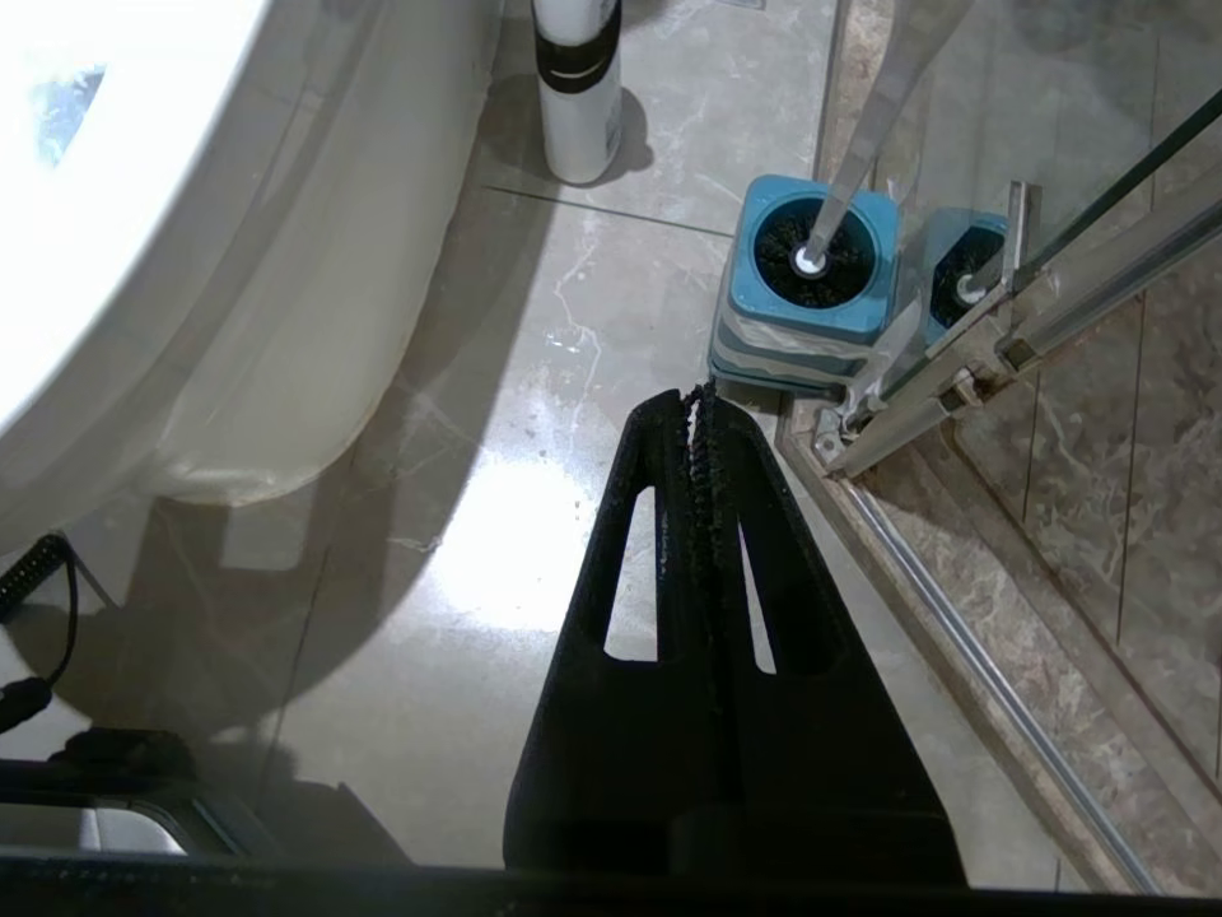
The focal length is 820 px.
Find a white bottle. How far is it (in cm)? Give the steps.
Location: (567, 106)
Edge pixels: (539, 92), (620, 92)
Size in pixels = 620 - 539 = 81 px
True size ≈ 6.0 cm
Depth = focal length * true size / size in pixels = 820 * 6.0 / 81 = 60.7 cm
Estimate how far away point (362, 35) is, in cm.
39.1
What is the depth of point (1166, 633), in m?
0.60
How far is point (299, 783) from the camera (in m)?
0.61
